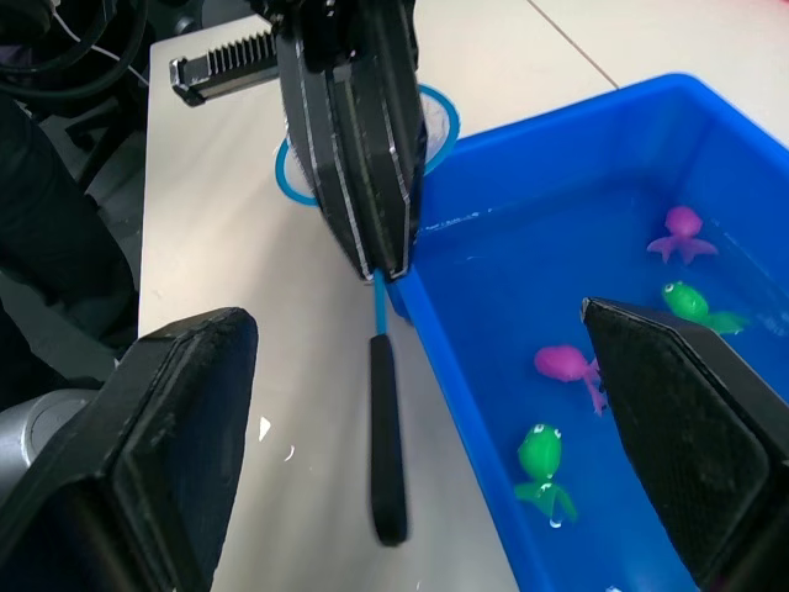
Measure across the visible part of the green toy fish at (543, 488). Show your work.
Physical size ≈ 3.7 cm
Endpoints: (531, 431), (550, 522)
Size in the image = sqrt((550 - 531)^2 + (522 - 431)^2) = 93 px
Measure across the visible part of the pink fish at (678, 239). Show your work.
Physical size ≈ 2.8 cm
Endpoints: (656, 251), (701, 227)
Size in the image = sqrt((701 - 656)^2 + (251 - 227)^2) = 51 px
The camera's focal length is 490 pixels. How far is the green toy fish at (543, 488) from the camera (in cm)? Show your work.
Depth = focal length * physical size / size in the image = 490 * 3.7 / 93 = 19.5 cm
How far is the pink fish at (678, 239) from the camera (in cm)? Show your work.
Depth = focal length * physical size / size in the image = 490 * 2.8 / 51 = 26.9 cm
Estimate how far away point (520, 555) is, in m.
0.15
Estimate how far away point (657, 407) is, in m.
0.07
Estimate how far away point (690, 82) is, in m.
0.26
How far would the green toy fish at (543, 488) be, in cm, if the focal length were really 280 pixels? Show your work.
Depth = focal length * physical size / size in the image = 280 * 3.7 / 93 = 11.1 cm
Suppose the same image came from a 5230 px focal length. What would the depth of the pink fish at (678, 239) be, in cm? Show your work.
Depth = focal length * physical size / size in the image = 5230 * 2.8 / 51 = 287.1 cm
